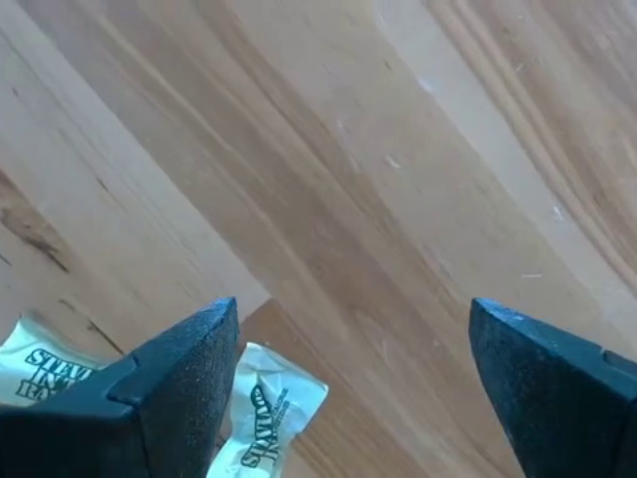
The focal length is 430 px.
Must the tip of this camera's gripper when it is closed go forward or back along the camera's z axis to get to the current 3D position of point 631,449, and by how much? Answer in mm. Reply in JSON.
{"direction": "back", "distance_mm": 50}

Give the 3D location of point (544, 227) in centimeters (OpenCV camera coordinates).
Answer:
(8.1, -0.4, 15.2)

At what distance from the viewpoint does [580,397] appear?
68mm

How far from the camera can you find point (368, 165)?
151 millimetres

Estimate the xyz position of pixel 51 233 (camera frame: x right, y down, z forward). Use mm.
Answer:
(-96, -2, 155)

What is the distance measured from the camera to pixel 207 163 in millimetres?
152

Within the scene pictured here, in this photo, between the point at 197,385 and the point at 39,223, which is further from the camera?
the point at 39,223

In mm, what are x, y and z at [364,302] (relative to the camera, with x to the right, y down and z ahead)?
(17, 23, 155)

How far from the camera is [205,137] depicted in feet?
0.495

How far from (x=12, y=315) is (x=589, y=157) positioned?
8.51 inches

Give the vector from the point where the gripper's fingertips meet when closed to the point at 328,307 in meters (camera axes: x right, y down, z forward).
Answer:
(-0.007, 0.006, 0.047)

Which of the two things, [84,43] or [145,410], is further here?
[84,43]

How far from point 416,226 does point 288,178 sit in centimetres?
4.8

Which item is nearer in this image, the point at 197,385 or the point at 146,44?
the point at 197,385

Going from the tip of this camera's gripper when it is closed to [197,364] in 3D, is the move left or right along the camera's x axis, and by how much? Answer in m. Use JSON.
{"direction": "left", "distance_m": 0.033}

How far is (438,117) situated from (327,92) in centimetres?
4.0

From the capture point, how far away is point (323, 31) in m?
0.147

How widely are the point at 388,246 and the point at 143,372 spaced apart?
103mm

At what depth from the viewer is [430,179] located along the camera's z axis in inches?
5.96

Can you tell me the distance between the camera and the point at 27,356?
0.149 m

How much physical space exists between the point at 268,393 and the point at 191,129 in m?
0.098

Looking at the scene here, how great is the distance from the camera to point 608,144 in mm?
150

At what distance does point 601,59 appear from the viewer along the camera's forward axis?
0.147 metres

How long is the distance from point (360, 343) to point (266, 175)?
69 mm

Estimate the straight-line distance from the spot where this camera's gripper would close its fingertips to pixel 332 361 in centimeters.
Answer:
5.5
